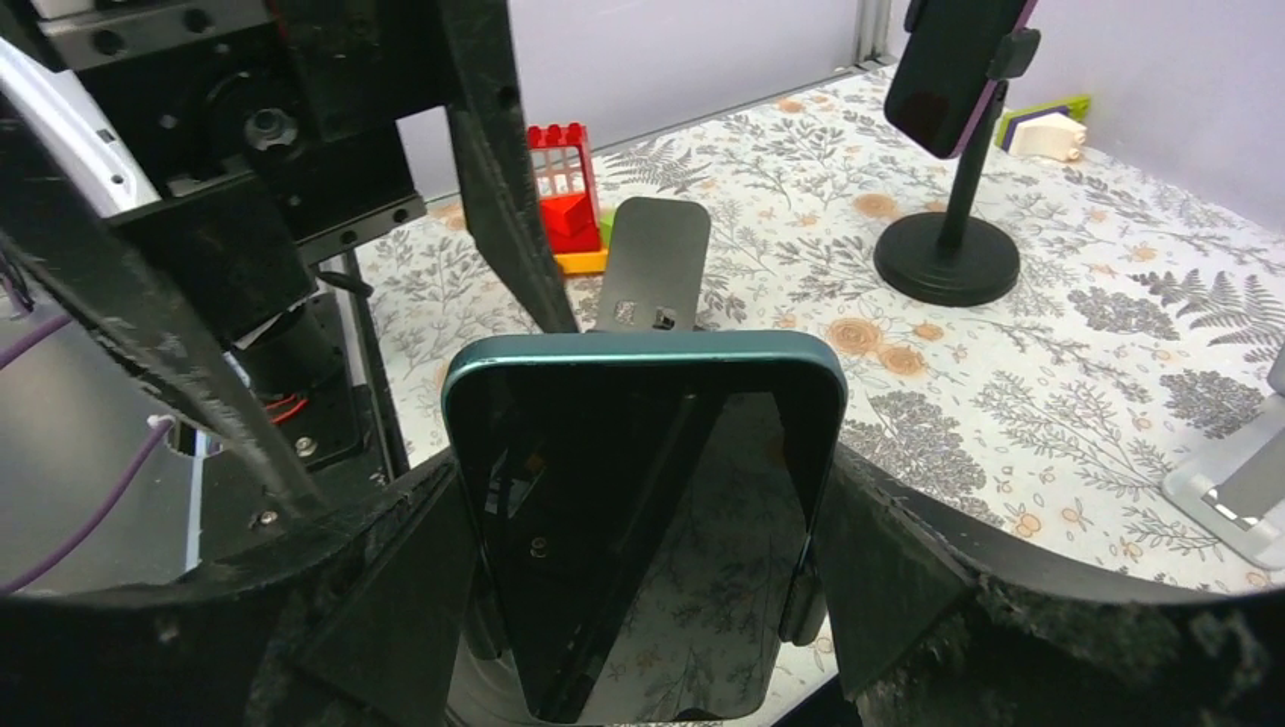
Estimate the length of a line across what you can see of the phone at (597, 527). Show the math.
Physical size ≈ 6.3 cm
Opposite edges: (478, 527), (809, 527)
Size in the image = 809 − 478 = 331 px
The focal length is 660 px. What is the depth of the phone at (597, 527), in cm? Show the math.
Distance from the camera = focal length × physical size ÷ size in the image = 660 × 6.3 ÷ 331 = 12.6 cm
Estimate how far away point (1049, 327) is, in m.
0.484
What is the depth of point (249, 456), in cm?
16.9
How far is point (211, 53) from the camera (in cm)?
17.5
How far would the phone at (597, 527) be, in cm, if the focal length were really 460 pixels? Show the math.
Distance from the camera = focal length × physical size ÷ size in the image = 460 × 6.3 ÷ 331 = 8.8 cm
